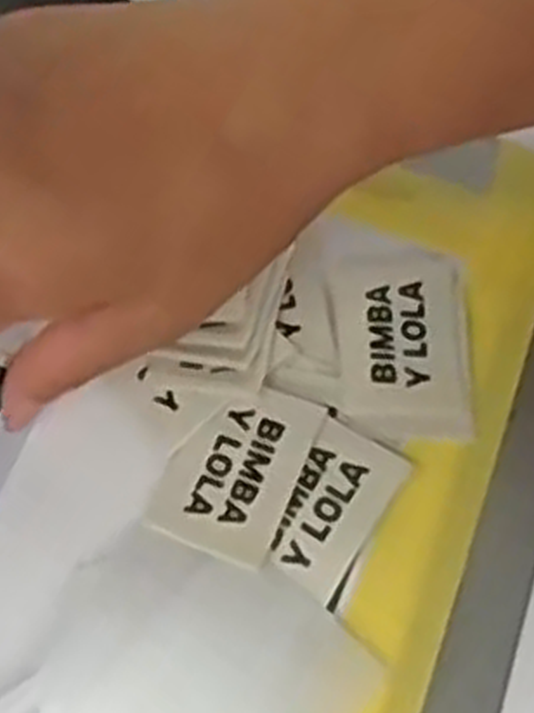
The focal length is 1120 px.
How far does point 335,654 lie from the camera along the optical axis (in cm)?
29.3

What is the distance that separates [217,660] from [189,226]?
0.361ft

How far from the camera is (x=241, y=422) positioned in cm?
31.6

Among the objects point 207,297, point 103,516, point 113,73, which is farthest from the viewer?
point 103,516

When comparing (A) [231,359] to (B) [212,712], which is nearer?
(B) [212,712]

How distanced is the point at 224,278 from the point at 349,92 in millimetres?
54

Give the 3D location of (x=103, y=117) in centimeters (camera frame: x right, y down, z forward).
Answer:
(-3.7, -5.4, 24.5)

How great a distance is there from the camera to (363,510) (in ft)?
1.01

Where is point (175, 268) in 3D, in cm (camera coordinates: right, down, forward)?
(-2.1, -2.1, 26.2)

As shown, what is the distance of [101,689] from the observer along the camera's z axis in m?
0.28

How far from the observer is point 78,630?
0.29 metres

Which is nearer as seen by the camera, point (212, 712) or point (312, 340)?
point (212, 712)

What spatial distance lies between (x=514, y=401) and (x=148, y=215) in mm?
130

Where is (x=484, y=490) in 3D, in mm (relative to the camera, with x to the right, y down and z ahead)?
(58, 35, 315)

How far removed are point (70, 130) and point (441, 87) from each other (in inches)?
3.38

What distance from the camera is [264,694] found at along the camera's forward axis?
0.942 ft

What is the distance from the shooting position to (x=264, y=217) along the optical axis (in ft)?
0.85

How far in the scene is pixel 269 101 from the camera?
0.816ft

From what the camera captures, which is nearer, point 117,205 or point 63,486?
point 117,205

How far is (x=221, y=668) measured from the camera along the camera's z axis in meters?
0.29

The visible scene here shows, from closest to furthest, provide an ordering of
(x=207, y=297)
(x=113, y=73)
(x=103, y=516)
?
(x=113, y=73), (x=207, y=297), (x=103, y=516)

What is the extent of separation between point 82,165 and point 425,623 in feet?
0.48

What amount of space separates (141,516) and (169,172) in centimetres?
10.3
